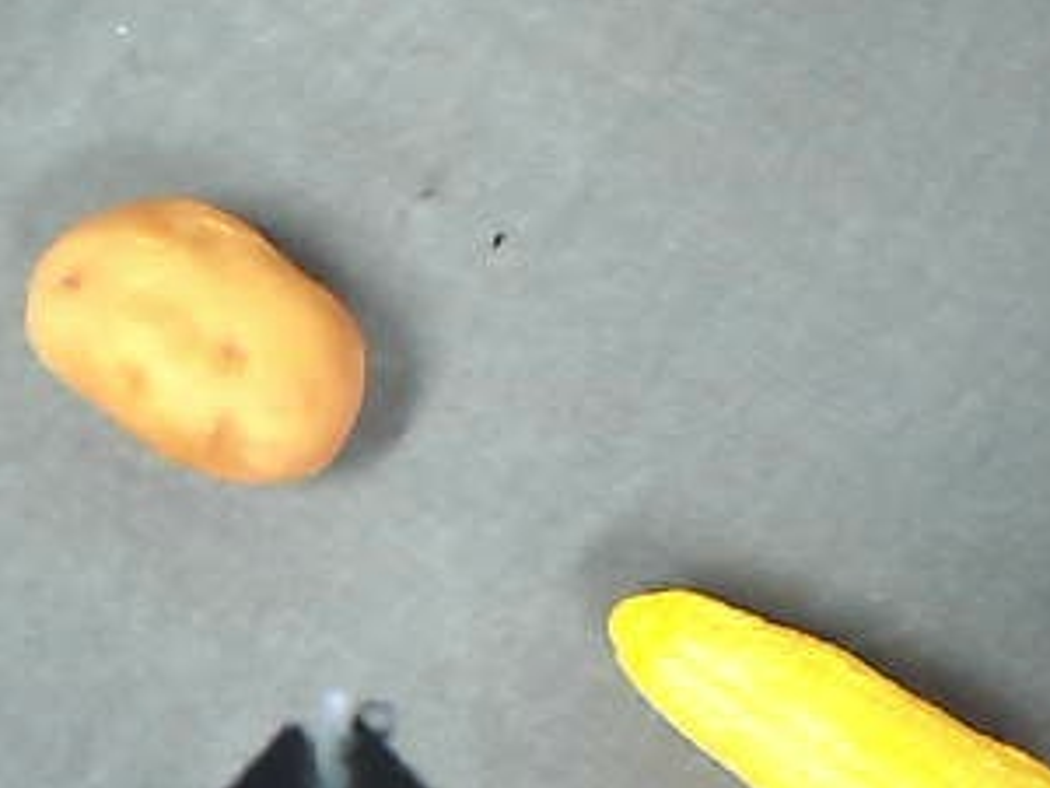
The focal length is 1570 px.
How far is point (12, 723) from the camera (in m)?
0.419
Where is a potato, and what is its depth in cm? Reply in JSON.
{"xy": [169, 313], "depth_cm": 38.5}
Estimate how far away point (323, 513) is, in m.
0.429
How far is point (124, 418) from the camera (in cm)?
40.1
